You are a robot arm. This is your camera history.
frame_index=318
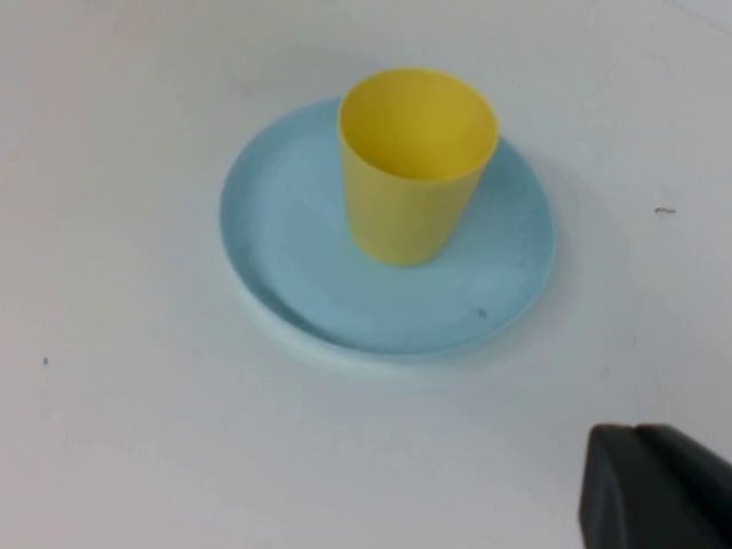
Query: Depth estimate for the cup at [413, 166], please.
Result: 35.7 cm
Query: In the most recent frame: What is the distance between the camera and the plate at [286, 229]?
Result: 37.2 cm
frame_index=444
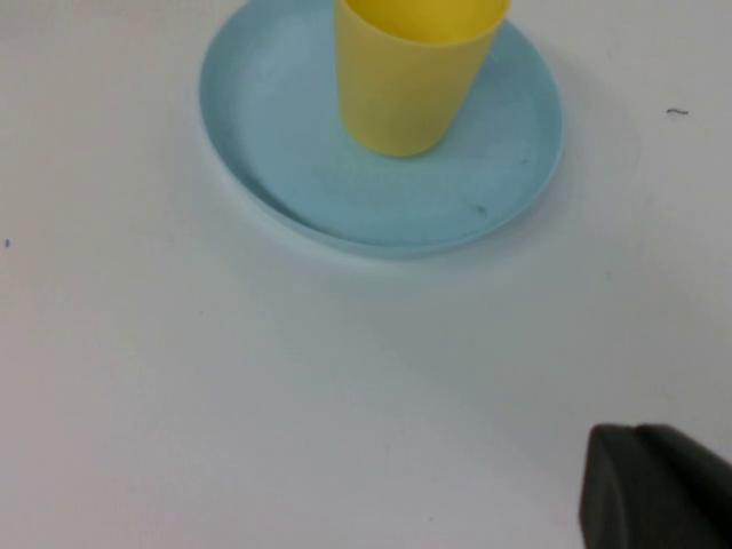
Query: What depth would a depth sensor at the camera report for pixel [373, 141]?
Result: 32.7 cm
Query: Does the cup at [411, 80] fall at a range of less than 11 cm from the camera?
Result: Nope
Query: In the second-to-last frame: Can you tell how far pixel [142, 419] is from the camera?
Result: 31.6 cm
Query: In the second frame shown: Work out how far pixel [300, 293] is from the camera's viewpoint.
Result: 30.3 cm
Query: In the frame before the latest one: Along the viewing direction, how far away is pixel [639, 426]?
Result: 32.4 cm
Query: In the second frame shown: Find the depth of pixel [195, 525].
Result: 25.7 cm
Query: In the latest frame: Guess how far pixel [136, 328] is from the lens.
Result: 29.0 cm
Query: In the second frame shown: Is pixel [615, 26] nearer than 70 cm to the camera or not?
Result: Yep
